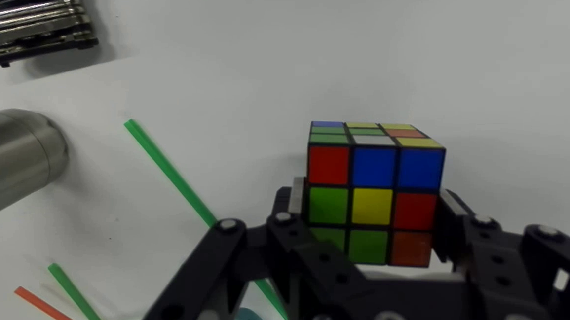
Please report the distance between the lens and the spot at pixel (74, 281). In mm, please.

The distance between the lens and the spot at pixel (74, 281) is 378 millimeters.

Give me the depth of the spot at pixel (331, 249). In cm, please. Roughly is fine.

The depth of the spot at pixel (331, 249) is 10 centimeters.

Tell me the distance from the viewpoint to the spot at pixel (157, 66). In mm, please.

The z-distance from the camera to the spot at pixel (157, 66) is 256 millimeters.

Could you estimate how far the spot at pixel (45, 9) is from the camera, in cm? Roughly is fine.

The depth of the spot at pixel (45, 9) is 23 centimeters.

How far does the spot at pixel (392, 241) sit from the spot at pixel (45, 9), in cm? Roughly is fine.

The estimated distance from the spot at pixel (392, 241) to the spot at pixel (45, 9) is 26 centimeters.

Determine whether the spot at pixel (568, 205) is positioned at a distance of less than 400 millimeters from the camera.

Yes

